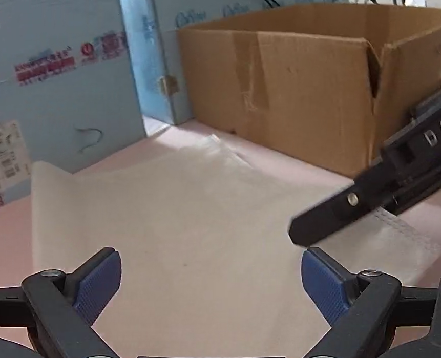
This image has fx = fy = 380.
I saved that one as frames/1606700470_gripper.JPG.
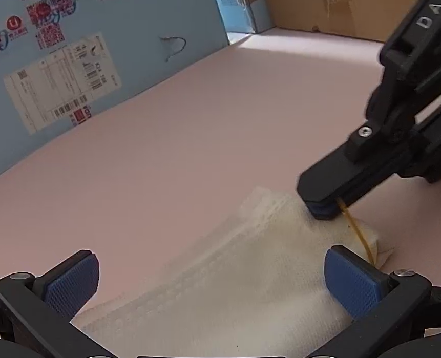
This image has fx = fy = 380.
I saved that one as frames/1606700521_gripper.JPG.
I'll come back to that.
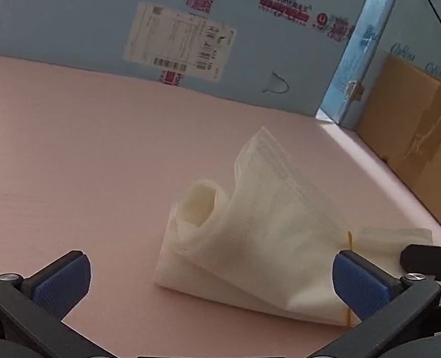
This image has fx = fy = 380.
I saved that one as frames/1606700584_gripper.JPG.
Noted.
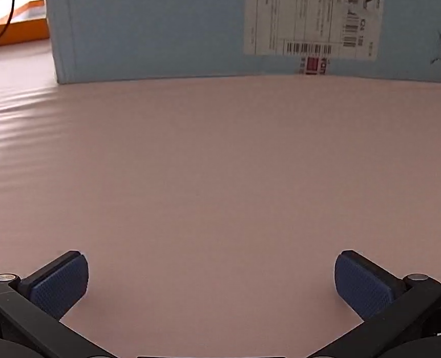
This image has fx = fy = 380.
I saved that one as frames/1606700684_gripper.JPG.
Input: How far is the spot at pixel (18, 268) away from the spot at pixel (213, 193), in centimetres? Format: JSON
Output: {"result_cm": 11.1}
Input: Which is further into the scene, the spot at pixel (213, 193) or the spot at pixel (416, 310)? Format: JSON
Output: {"result": "spot at pixel (213, 193)"}
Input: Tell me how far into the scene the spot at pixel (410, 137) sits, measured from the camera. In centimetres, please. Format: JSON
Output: {"result_cm": 25.7}
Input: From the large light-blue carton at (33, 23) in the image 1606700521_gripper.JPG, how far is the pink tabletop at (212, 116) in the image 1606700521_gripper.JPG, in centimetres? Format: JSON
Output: {"result_cm": 23.4}
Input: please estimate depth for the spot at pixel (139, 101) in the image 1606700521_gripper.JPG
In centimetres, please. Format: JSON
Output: {"result_cm": 43.2}
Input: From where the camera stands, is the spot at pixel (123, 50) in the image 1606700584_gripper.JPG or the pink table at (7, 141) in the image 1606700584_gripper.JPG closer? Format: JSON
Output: {"result": "pink table at (7, 141) in the image 1606700584_gripper.JPG"}
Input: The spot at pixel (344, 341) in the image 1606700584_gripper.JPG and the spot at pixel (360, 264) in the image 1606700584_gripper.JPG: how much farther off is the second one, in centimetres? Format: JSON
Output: {"result_cm": 4.9}
